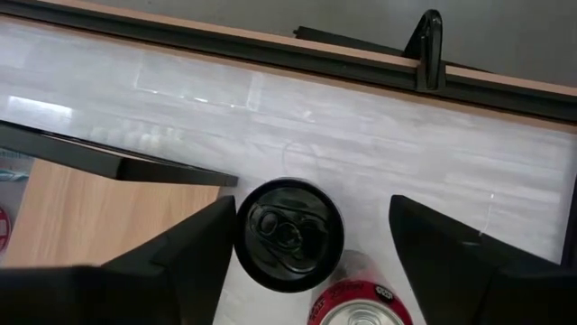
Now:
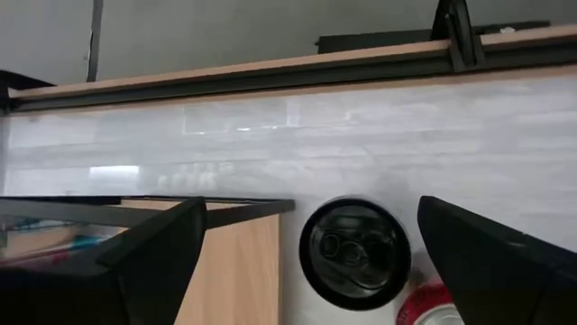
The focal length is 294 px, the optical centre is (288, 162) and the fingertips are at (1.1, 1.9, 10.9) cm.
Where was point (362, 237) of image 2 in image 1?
[301, 221]
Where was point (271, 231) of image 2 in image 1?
[208, 201]
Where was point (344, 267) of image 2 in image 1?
[276, 247]
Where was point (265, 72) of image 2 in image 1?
[241, 41]
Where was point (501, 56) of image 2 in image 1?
[458, 88]
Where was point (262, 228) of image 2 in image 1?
[200, 196]
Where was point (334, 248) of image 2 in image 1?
[270, 227]
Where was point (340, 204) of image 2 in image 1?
[286, 184]
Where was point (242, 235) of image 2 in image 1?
[176, 197]
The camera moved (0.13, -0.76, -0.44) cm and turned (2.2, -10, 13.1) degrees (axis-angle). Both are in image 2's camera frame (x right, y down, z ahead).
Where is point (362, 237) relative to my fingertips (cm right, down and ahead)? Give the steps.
Same point in image 1: (301, 221)
Lens distortion: small
Without the rotation = (301, 221) rotated by (-2.2, 10, -13.1) degrees = (368, 224)
Shift in y = 224 - 237 = -13 px
Pixels from centre = 224 - 162 = 62 px
Depth = (focal length × move down - pixels from centre × move ahead) / shift = (294 × (-0.76) - 62 × (-0.44)) / (-13) = (-223.44 - (-27.28)) / (-13) = -196.16 / (-13) = 15.1 cm
Right of the camera = (x - centre x) × depth / focal length = (362 - 288) × 15.1 / 294 = 3.8 cm
Down from the camera = (y - centre y) × depth / focal length = (237 - 162) × 15.1 / 294 = 3.9 cm
Offset = (right, down, depth) - fingertips = (3.8, 3.9, 15.1) - (1.1, 1.9, 10.9) = (2.7, 2.0, 4.2) cm
Would the fingertips close on that exact spot? no
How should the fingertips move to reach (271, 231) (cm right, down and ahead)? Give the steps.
Same point in image 1: (208, 201)
Lens distortion: small
Without the rotation = (208, 201) rotated by (-2.2, 10, -13.1) degrees = (272, 222)
Shift in y = 222 - 231 = -9 px, too small to triangulate
Depth by eye ≈ 28.2 cm
Right of the camera = (x - centre x) × depth / focal length = (271 - 288) × 28.2 / 294 = -1.6 cm
Down from the camera = (y - centre y) × depth / focal length = (231 - 162) × 28.2 / 294 = 6.6 cm
Offset = (right, down, depth) - fingertips = (-1.6, 6.6, 28.2) - (1.1, 1.9, 10.9) = (-2.7, 4.7, 17.3) cm
Would the fingertips close on that exact spot? no
